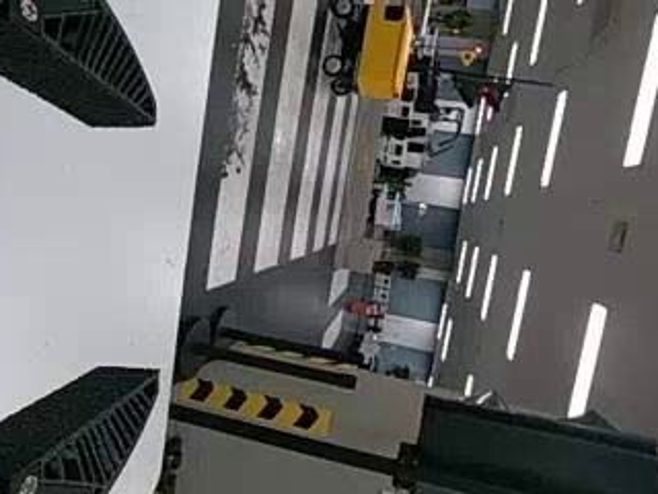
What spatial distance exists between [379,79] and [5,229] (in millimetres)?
4051

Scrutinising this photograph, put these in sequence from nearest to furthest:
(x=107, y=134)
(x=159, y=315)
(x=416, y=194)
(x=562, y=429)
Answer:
(x=107, y=134) → (x=159, y=315) → (x=562, y=429) → (x=416, y=194)

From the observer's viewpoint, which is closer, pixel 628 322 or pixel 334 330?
pixel 628 322

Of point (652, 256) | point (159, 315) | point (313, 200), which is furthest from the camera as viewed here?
point (313, 200)

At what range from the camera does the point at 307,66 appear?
3.52m

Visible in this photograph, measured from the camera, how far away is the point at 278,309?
13.080ft

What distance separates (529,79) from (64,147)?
894.1 centimetres

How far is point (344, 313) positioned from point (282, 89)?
6.68 m

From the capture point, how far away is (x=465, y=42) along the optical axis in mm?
12791

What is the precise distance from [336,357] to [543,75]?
6493 millimetres

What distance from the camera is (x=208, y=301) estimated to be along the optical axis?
8.171 feet

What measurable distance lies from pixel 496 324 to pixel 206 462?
231.93 inches

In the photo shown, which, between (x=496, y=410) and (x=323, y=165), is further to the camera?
(x=323, y=165)

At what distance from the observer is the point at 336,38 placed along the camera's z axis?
426.9cm

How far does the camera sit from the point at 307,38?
338.8 cm

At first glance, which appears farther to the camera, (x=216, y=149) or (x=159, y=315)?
(x=216, y=149)

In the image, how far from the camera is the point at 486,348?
7568 millimetres

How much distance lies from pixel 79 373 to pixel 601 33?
6045mm

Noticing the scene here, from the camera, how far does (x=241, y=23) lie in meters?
2.27

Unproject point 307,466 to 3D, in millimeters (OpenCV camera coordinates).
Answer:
(-108, 1087, 2209)

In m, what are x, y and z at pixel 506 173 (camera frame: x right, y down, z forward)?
(3.396, -1.397, 8.553)

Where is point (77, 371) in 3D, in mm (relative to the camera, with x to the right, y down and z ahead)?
(-229, 113, 401)

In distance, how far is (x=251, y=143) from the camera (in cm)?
268.0
